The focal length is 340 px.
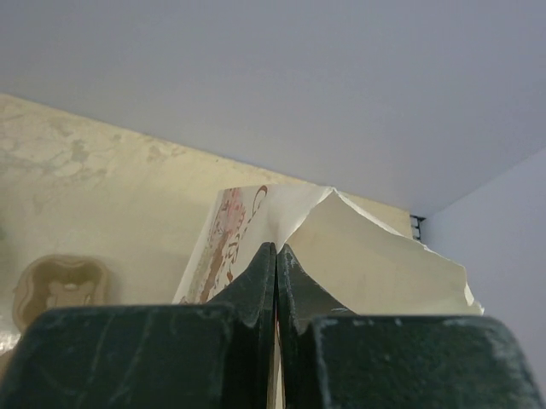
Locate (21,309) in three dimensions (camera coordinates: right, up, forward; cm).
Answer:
(-31.9, -12.4, 41.0)

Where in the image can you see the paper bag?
(366, 255)

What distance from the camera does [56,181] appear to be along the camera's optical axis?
537mm

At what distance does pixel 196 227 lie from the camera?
0.590 metres

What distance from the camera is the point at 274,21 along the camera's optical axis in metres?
0.445

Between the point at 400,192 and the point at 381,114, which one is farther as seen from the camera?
the point at 400,192

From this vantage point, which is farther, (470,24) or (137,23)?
(137,23)

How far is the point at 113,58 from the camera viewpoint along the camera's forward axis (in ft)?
1.664

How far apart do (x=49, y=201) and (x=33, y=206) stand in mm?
21

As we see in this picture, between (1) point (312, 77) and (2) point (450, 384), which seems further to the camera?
(1) point (312, 77)

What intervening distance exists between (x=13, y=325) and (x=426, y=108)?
0.682 metres

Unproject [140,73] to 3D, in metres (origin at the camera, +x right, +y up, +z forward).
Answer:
(-0.222, 0.216, 0.529)

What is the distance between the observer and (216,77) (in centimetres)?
52.8

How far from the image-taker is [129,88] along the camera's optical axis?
1.814 ft

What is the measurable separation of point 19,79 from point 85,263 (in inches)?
13.60

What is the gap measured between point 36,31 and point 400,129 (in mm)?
587

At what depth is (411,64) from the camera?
0.484 meters

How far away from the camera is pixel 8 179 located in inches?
20.17
